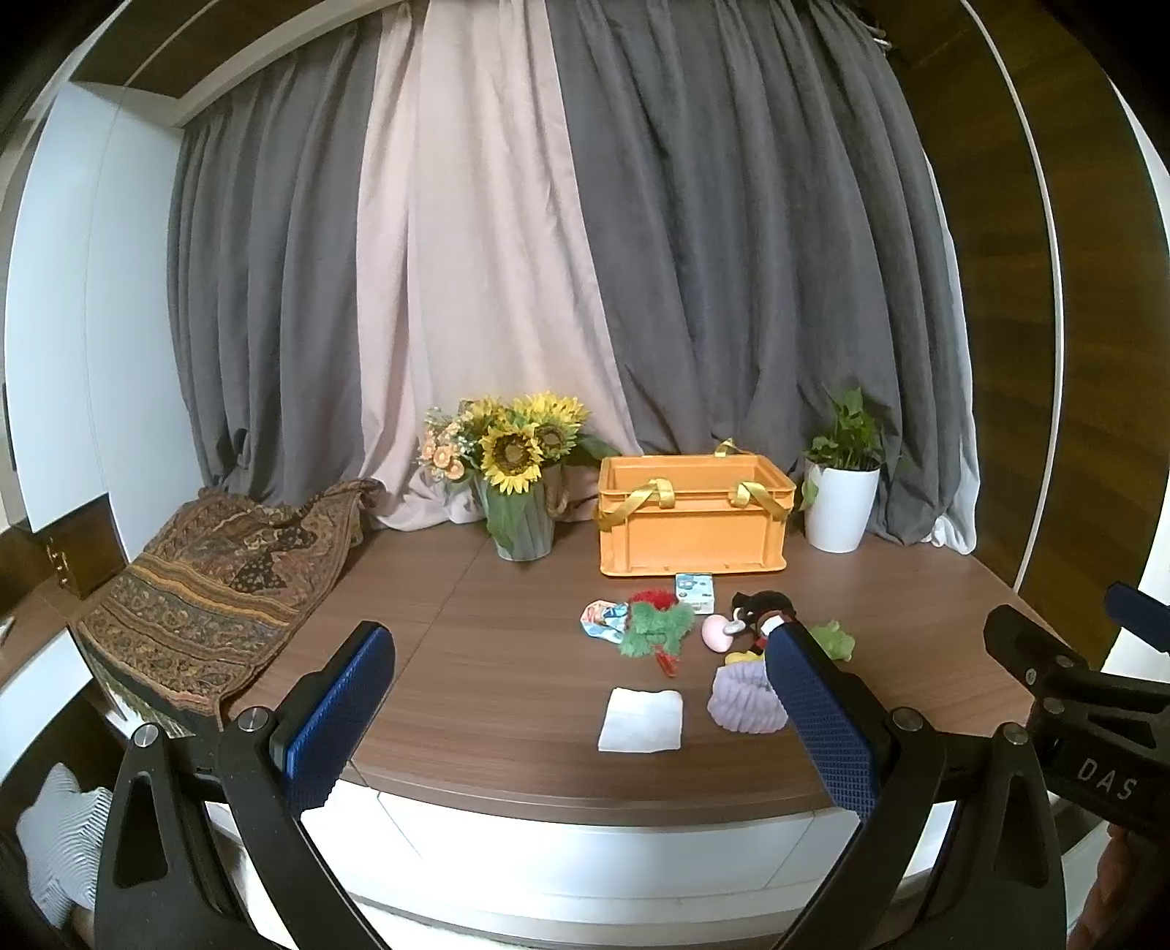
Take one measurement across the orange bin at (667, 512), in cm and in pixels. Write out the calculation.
Physical size ≈ 28.1 cm
Opposite edges: (595, 517), (790, 511)
Apparent size = √((790 - 595)² + (517 - 511)²) = 195 px
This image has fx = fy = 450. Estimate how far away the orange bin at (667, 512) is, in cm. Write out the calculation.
Depth = focal length · physical size / apparent size = 450 · 28.1 / 195 = 64.8 cm
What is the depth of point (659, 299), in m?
0.695
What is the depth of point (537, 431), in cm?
63.1
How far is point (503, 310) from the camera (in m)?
0.736
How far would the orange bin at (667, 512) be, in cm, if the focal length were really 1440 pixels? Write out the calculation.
Depth = focal length · physical size / apparent size = 1440 · 28.1 / 195 = 207.5 cm
